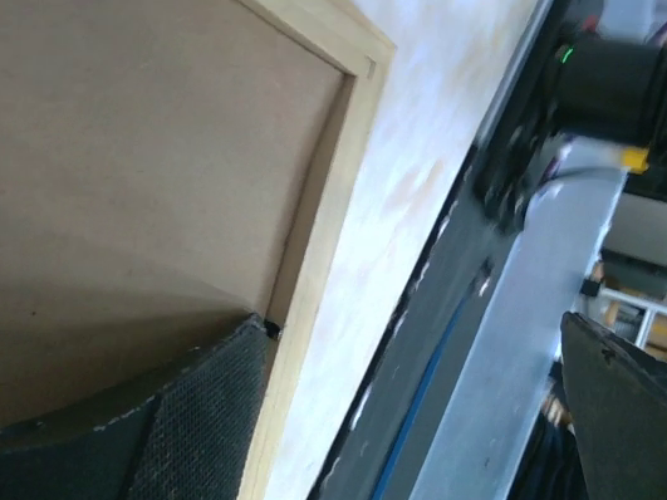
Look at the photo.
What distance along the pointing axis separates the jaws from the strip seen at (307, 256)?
The fingertips would come level with the strip seen at (307, 256) after a forward move of 0.7 in.
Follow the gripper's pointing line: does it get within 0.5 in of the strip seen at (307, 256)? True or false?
false
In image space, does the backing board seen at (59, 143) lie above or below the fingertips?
In the shot, the backing board seen at (59, 143) is above the fingertips.
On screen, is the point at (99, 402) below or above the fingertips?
The point at (99, 402) appears below the fingertips in the photo.
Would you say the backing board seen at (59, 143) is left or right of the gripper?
To grasp the backing board seen at (59, 143), the jaws have to slide left.
